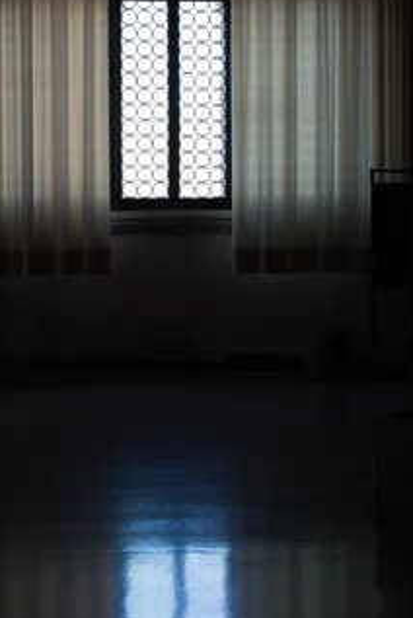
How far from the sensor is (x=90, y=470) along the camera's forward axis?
708 cm

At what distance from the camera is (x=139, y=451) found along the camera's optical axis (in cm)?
778

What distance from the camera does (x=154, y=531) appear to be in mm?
5605

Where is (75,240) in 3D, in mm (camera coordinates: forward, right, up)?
(12838, -1144, 593)

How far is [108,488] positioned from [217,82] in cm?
749

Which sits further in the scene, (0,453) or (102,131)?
(102,131)

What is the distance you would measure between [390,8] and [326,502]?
7.54 m

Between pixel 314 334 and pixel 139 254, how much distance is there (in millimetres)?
1707

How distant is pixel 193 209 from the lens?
13432 millimetres

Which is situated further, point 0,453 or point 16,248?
point 16,248

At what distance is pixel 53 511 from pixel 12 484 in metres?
0.74

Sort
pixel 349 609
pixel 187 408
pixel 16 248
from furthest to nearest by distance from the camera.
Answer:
pixel 16 248 > pixel 187 408 > pixel 349 609

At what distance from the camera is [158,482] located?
673cm

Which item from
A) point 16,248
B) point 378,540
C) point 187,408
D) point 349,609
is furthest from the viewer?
point 16,248

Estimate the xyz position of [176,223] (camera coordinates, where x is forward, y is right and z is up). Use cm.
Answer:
(1317, -27, 76)

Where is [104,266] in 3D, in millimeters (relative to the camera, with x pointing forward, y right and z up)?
(12859, -890, 373)

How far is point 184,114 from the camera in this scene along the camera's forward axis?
13.5m

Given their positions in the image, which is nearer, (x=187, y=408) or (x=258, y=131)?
(x=187, y=408)

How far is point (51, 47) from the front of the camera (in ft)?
42.0

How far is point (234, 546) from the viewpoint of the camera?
5323 mm

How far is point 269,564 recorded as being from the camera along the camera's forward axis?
5029 millimetres

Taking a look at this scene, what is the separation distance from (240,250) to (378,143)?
152 centimetres

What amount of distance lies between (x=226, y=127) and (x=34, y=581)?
29.9 feet
